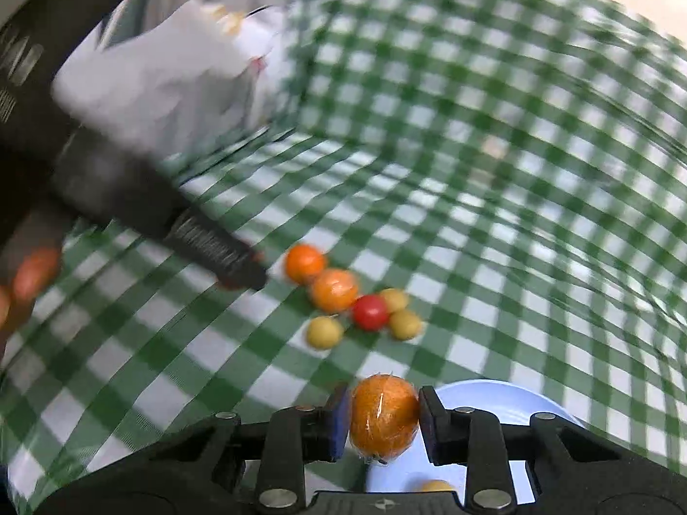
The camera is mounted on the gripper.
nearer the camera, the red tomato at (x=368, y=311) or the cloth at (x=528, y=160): The red tomato.
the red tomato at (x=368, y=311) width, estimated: 3.0 centimeters.
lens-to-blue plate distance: 27.2 centimeters.
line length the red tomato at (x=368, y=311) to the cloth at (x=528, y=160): 37.5 centimeters.
